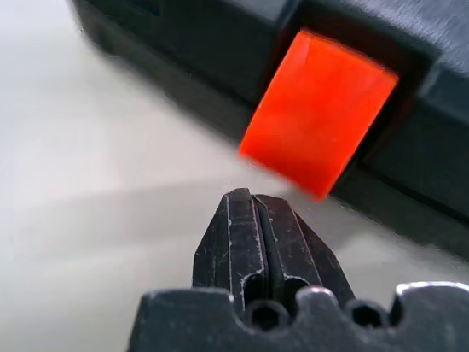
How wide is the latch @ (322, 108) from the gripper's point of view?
0.029 metres
